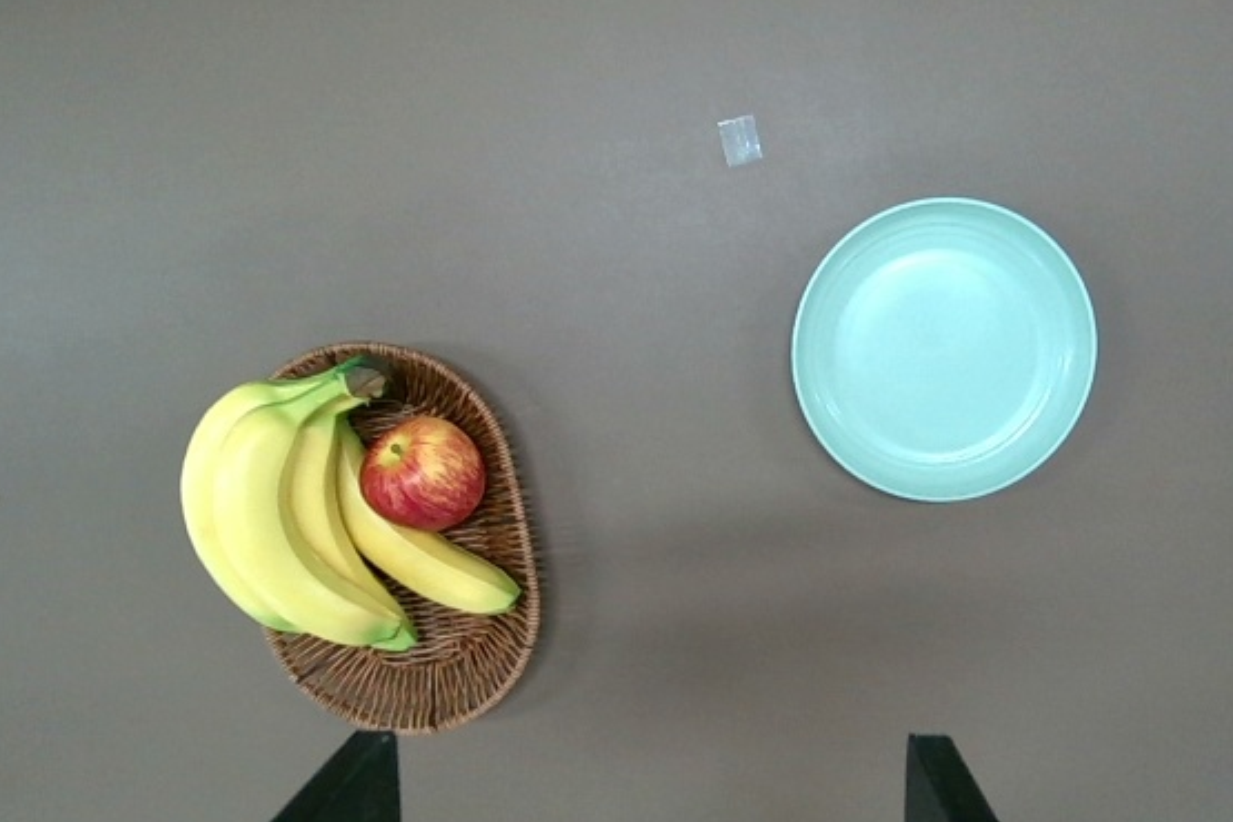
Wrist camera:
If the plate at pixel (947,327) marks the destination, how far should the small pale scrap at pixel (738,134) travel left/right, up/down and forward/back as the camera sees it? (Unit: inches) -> 5.5 inches right, 5.0 inches down, 0.2 inches forward
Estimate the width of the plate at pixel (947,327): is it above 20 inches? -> nope
